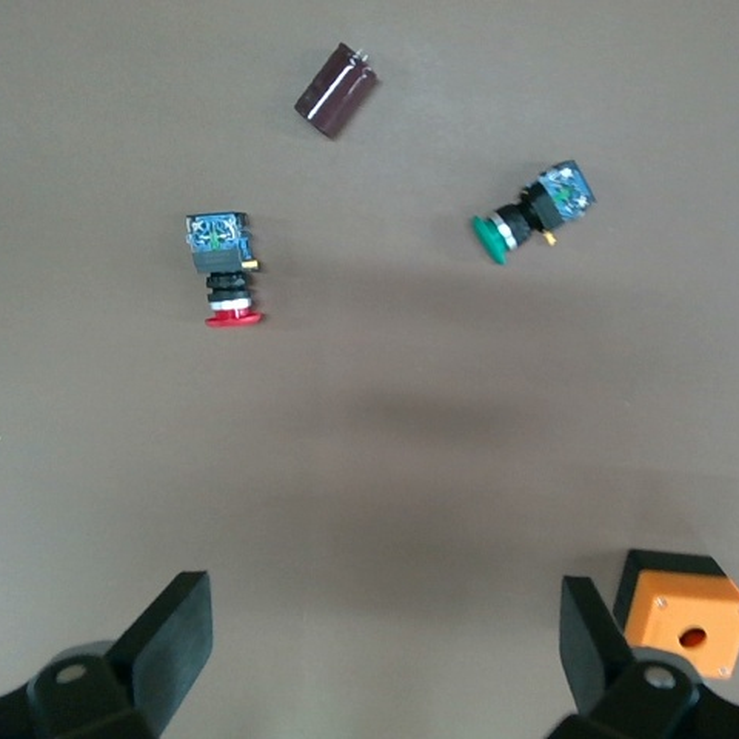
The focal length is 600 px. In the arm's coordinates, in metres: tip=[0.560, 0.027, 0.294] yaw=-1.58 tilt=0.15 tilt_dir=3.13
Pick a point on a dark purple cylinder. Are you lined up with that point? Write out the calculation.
Dark purple cylinder: pixel (345, 80)
Spot straight below the gripper: (411, 345)
Error right in the picture ≈ -0.038 m
Error up in the picture ≈ 0.180 m
Picture right, in the arm's axes = (cos(yaw), sin(yaw)) = (cos(-1.58), sin(-1.58)) = (-0.009, -1.000)
Picture up, in the arm's axes = (-sin(yaw), cos(yaw)) = (1.000, -0.009)
Move = error right × picture right + error up × picture up = -0.038 × (-0.009, -1.000) + 0.180 × (1.000, -0.009) = (0.180, 0.036) m
Goal = tip + move = (0.560, 0.027) + (0.180, 0.036) = (0.740, 0.063) m
Length of the move = √(0.180² + 0.036²) = 0.184 m
Lined up (within 0.02 m)? 0.184 ≥ 0.02, so no
